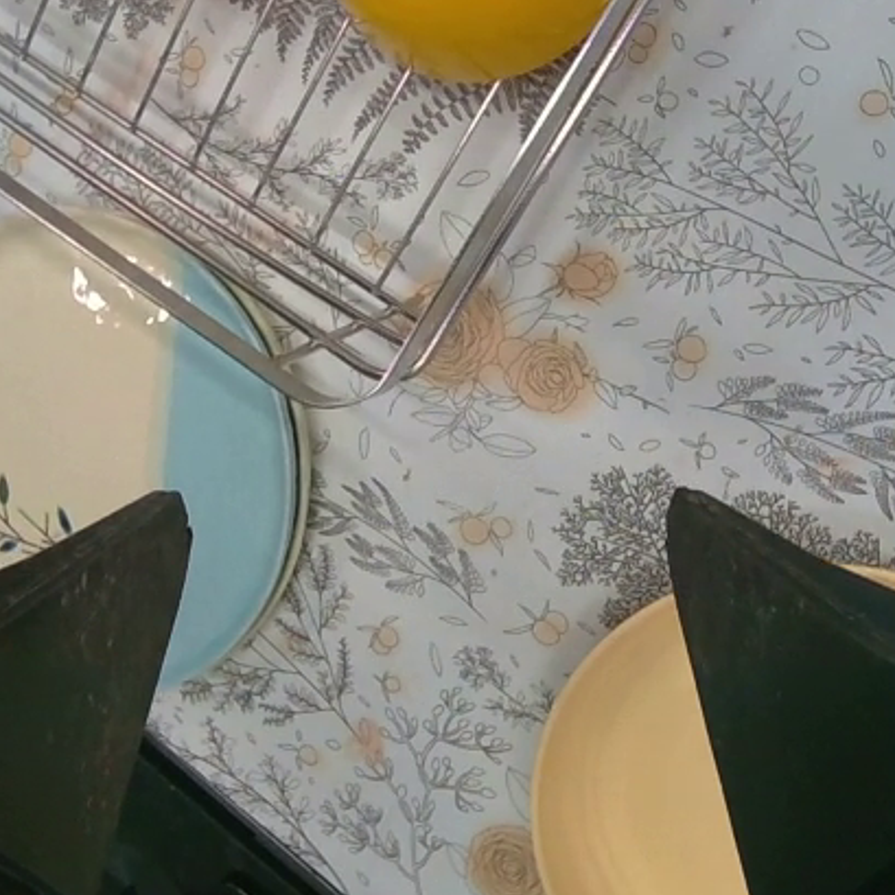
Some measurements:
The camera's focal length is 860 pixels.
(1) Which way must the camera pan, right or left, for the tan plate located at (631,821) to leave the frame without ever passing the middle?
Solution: left
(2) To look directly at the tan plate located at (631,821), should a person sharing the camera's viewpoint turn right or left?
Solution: right
